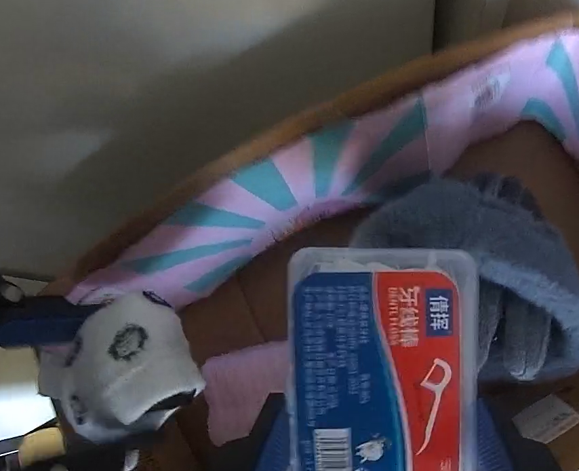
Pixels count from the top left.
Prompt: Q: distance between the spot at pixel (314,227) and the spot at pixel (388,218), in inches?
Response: Approx. 3.7 inches

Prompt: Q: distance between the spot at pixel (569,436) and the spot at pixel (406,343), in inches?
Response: Approx. 3.9 inches

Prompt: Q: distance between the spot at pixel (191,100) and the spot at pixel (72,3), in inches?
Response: Approx. 3.6 inches

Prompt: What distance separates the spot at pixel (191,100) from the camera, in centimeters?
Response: Approx. 21.2 centimeters

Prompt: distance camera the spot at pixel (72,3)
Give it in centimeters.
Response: Approx. 13.4 centimeters

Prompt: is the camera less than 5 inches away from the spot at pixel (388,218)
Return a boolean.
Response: False

